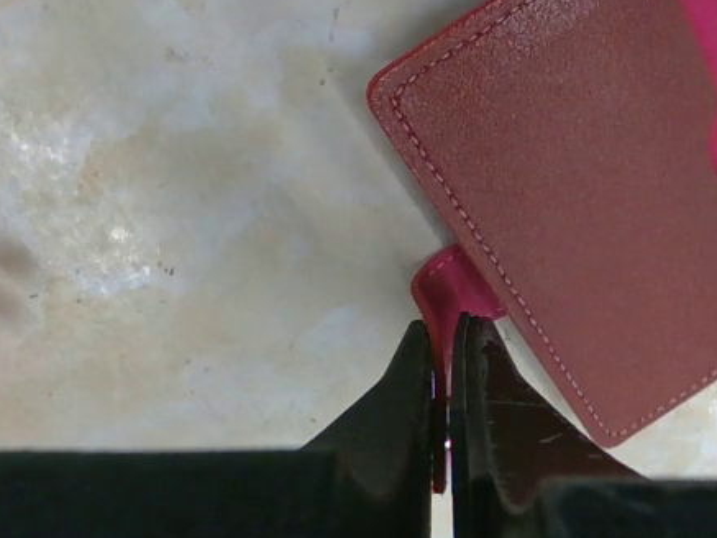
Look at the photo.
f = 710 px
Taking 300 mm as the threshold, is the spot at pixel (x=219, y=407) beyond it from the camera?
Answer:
No.
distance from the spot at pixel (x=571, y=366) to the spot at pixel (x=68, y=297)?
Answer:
Approximately 108 mm.
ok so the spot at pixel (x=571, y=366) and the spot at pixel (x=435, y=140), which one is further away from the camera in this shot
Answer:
The spot at pixel (x=571, y=366).
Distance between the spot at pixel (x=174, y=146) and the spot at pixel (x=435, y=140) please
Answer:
Approximately 50 mm.
